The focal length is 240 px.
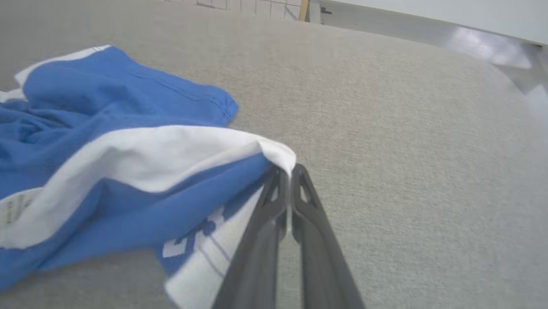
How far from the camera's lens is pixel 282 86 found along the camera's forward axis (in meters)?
0.26

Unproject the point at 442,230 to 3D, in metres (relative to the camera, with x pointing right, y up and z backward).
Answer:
(0.140, -0.063, -0.196)

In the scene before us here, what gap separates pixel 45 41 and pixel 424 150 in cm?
41.8

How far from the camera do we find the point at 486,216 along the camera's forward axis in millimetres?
208

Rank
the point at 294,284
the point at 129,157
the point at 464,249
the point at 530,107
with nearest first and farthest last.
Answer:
the point at 129,157
the point at 294,284
the point at 464,249
the point at 530,107

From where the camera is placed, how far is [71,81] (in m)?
0.18

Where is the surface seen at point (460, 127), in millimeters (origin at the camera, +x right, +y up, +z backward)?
(206, 30, -259)

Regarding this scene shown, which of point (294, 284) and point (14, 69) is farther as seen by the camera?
point (14, 69)

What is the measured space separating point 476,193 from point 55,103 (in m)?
0.36

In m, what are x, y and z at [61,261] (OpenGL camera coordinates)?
(-0.125, -0.063, -0.144)

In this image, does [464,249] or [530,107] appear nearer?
[464,249]

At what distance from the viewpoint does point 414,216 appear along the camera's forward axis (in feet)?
0.65

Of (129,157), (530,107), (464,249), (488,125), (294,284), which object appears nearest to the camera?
(129,157)

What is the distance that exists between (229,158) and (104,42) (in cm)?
26.2

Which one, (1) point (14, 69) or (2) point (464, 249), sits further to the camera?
(1) point (14, 69)

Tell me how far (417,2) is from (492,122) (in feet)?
2.72

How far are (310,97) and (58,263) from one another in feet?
0.77

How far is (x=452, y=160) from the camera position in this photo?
0.767ft

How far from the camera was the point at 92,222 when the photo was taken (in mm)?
141

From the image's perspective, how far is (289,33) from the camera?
316 millimetres

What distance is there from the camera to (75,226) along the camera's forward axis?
0.14 metres

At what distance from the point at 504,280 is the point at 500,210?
6.2 cm

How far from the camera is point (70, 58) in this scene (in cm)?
21.1
